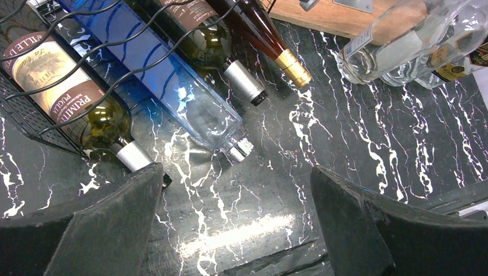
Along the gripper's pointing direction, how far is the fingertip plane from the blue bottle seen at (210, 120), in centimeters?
That'd be 13.3 centimeters.
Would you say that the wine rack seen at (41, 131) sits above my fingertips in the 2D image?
Yes.
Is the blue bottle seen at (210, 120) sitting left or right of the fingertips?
I'm going with left.
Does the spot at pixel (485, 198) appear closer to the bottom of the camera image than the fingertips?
Yes.
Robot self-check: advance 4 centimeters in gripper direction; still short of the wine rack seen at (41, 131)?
Yes.
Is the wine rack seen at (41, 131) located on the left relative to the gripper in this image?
Yes.
